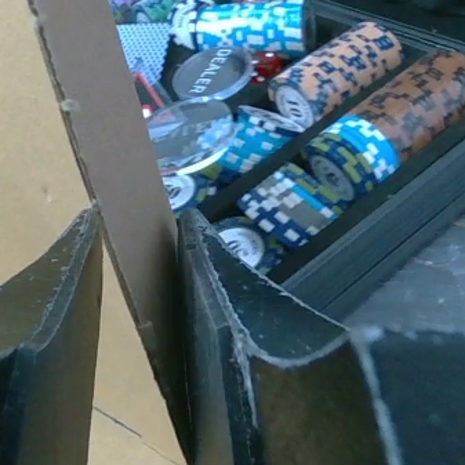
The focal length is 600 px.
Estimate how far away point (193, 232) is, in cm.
12.4
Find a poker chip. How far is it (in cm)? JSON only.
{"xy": [291, 206], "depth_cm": 26.5}
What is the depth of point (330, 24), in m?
0.381
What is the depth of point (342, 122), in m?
0.286
